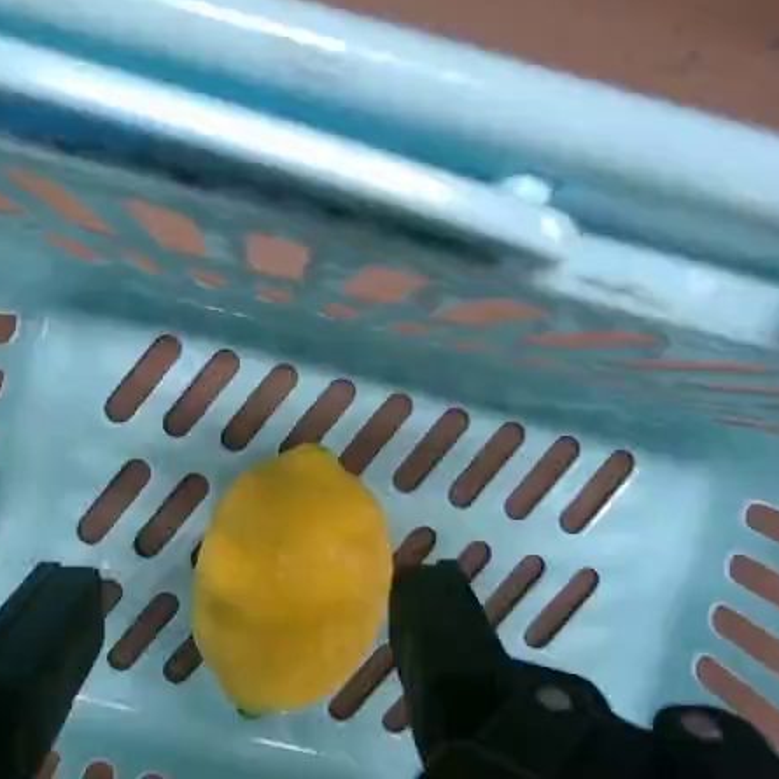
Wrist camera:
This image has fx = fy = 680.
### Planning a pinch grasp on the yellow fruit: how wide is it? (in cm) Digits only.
6.3

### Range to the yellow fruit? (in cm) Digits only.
19.5

